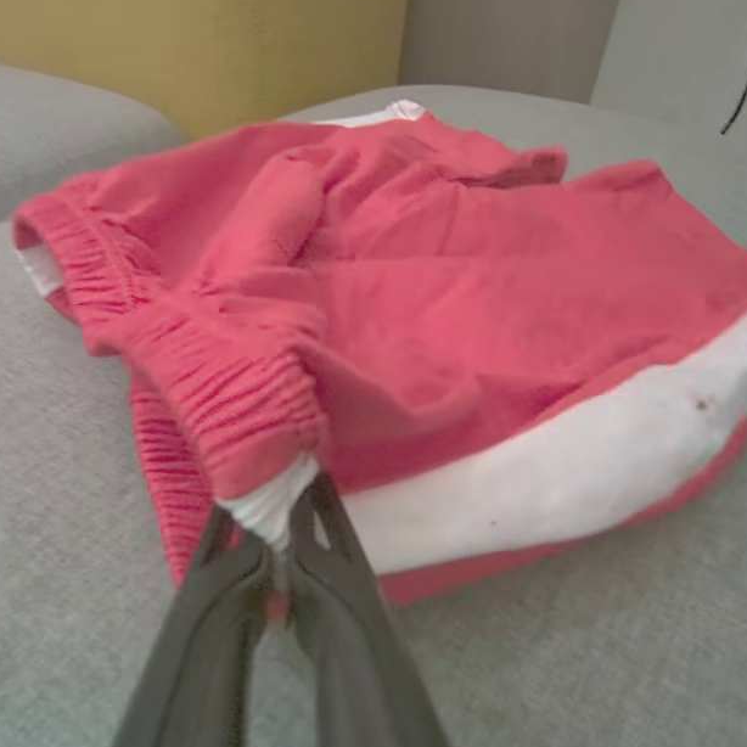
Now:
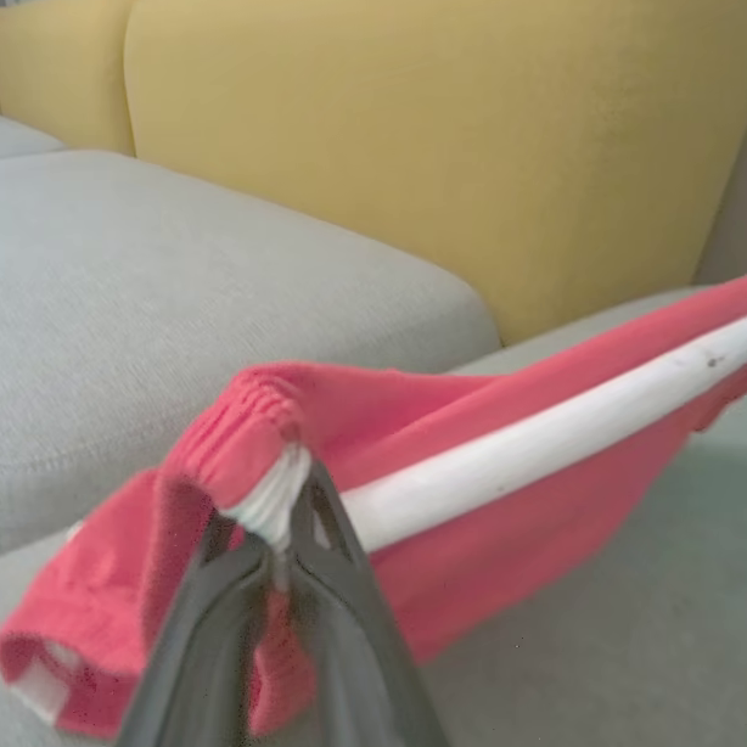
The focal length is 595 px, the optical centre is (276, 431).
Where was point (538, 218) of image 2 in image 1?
[212, 26]
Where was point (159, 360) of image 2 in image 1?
out of view
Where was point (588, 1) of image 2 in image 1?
out of view
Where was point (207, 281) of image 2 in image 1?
out of view
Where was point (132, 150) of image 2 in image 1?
out of view
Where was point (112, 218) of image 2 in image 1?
out of view
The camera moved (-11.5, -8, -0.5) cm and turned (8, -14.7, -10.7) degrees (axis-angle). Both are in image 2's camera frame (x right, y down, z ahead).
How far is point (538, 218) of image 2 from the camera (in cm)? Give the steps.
In image 1: (212, 26)
Lens distortion: too large to triangulate
Depth by eye ≈ 60.5 cm
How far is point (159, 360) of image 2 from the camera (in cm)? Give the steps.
In image 1: out of view, so can't triangulate
Depth by eye ≈ 47.8 cm
